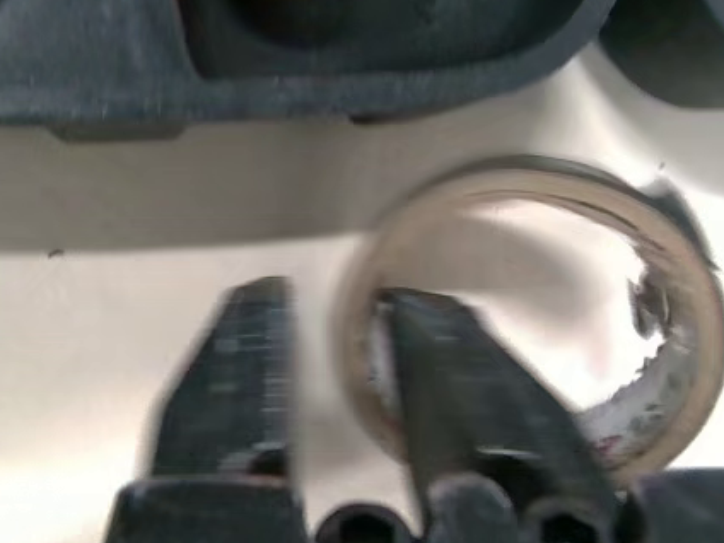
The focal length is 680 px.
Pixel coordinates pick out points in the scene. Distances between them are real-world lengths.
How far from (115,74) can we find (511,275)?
3.02 inches

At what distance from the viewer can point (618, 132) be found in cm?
13.6

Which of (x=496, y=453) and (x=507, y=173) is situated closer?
(x=496, y=453)

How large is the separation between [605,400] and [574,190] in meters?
0.040

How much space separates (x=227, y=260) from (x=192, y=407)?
0.130 feet

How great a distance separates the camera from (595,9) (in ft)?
0.338

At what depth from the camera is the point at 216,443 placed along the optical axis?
0.066 metres

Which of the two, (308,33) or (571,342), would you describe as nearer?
(308,33)

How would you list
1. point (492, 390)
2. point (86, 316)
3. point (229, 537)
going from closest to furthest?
1. point (229, 537)
2. point (492, 390)
3. point (86, 316)

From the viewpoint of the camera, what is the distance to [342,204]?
11.5 cm

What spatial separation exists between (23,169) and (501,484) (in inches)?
3.18

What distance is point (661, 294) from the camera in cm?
12.1

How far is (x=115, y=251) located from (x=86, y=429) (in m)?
0.028

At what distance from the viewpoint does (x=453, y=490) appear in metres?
0.061

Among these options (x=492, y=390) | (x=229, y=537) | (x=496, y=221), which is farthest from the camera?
(x=496, y=221)

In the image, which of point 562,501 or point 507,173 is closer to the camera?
point 562,501

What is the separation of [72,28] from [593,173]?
0.279ft

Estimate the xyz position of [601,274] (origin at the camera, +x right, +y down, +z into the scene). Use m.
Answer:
(0.045, 0.001, 0.133)

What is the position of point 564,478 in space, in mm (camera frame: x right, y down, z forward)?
(20, 20, 68)

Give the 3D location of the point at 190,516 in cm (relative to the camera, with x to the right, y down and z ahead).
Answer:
(-1.5, 2.1, 5.6)

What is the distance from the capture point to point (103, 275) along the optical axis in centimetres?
10.2

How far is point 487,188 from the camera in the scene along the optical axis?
111mm

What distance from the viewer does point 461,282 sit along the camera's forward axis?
123 mm
